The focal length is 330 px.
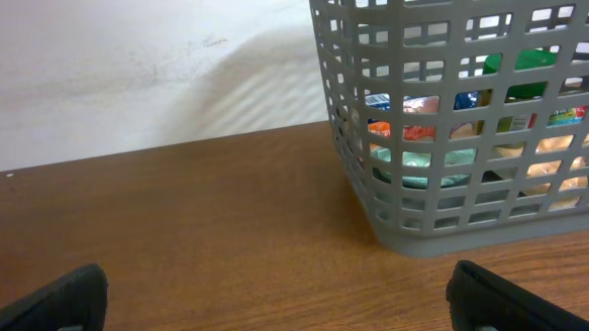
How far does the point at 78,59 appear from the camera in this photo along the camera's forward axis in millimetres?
530

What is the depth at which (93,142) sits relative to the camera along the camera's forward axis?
599 millimetres

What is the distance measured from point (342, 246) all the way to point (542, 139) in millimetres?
197

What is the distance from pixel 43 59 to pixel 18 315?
24.15 inches

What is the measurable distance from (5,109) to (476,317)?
0.730 metres

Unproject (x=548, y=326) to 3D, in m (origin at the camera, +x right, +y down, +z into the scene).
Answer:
(0.047, 0.030, 0.061)

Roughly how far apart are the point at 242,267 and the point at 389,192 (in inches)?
6.47

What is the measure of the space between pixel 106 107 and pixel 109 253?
31.1 centimetres

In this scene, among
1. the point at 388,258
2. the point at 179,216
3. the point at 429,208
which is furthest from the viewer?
the point at 179,216

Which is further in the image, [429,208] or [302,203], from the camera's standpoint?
[302,203]

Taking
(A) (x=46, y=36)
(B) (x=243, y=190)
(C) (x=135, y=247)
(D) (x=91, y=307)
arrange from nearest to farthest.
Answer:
(D) (x=91, y=307) → (C) (x=135, y=247) → (B) (x=243, y=190) → (A) (x=46, y=36)

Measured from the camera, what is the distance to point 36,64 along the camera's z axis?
525 millimetres

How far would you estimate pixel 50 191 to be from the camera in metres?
0.514

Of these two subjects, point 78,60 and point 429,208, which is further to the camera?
point 78,60

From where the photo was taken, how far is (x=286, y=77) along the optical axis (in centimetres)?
58.8

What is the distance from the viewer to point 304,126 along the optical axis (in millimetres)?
627

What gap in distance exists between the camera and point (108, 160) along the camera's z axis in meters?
0.587

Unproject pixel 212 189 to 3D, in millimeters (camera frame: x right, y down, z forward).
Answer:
(-117, 34, 468)

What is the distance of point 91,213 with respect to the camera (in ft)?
1.467

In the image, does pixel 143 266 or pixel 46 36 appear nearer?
pixel 143 266

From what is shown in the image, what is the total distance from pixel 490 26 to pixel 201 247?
47.0 cm

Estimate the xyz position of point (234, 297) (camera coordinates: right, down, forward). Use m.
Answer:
(-0.055, 0.122, 0.303)

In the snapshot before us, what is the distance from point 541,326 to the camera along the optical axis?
62 millimetres
